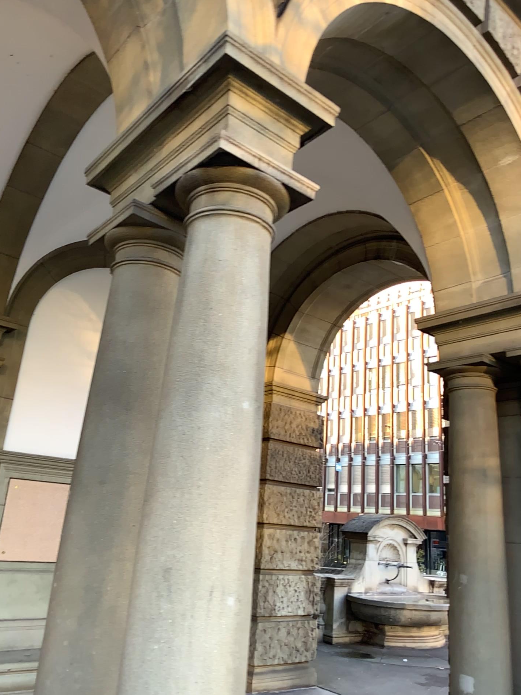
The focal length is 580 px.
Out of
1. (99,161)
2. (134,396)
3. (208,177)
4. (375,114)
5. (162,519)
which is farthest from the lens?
(375,114)

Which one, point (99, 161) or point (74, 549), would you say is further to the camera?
point (99, 161)

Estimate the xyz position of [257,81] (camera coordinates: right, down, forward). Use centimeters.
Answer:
(-1, -108, 233)

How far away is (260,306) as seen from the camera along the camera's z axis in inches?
88.0

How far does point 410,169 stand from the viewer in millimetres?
4858

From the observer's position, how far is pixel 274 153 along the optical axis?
7.93 ft

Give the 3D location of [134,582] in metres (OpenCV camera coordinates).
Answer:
(-0.41, 0.77, 1.91)

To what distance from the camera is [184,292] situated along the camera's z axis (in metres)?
2.20

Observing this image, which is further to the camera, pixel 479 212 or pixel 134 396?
pixel 479 212

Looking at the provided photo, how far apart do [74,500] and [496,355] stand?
3.24m

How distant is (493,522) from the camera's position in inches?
165

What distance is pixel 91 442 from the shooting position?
2511 mm

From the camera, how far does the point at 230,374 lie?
2.06 metres

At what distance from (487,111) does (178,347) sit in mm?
3255

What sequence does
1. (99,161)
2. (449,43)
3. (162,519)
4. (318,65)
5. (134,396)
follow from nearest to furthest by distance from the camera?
(162,519) < (134,396) < (99,161) < (449,43) < (318,65)

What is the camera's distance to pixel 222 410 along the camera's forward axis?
2.02 meters

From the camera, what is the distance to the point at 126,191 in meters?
2.94

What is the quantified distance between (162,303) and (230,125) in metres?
0.87

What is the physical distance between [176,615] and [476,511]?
3.08 metres

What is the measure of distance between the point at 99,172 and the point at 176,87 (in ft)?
2.66

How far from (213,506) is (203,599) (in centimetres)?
28

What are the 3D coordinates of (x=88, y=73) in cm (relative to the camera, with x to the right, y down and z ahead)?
(-135, -215, 452)

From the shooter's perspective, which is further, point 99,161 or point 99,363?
point 99,161
